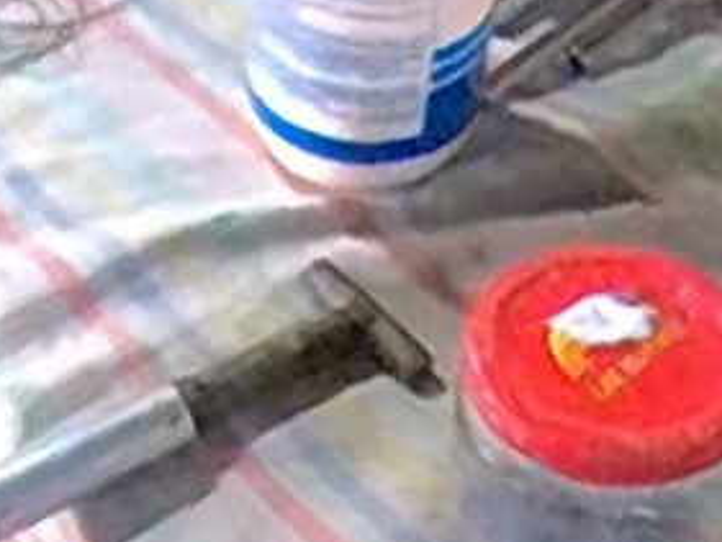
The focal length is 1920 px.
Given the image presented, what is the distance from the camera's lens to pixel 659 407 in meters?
0.42

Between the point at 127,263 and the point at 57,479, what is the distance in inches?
3.48

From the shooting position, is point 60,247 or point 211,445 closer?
point 211,445

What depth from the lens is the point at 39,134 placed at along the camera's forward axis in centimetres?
61.0

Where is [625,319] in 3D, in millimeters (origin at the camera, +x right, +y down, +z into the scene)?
(58, 11, 433)

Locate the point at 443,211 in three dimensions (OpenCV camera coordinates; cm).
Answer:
(2.5, -1.8, 58.4)

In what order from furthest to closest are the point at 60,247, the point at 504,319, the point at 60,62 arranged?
1. the point at 60,62
2. the point at 60,247
3. the point at 504,319

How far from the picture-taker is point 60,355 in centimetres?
54.2

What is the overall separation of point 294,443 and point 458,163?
0.12 metres

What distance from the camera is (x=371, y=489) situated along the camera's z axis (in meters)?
0.51

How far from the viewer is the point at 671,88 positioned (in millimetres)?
630

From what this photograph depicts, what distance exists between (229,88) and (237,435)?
5.63 inches

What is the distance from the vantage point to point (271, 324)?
55.2cm

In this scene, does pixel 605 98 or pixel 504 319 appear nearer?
pixel 504 319

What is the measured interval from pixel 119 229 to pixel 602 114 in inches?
6.29

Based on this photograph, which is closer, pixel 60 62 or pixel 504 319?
pixel 504 319

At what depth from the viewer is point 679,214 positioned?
0.57m

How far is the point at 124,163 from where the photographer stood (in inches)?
23.53

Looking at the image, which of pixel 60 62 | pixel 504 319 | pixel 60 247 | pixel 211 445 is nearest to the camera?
pixel 504 319

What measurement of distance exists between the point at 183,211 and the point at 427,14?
0.10 meters

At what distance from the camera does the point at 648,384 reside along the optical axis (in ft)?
1.38

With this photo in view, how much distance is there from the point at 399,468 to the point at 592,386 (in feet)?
0.36

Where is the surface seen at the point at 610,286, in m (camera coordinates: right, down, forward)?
(0.056, 0.004, 0.443)
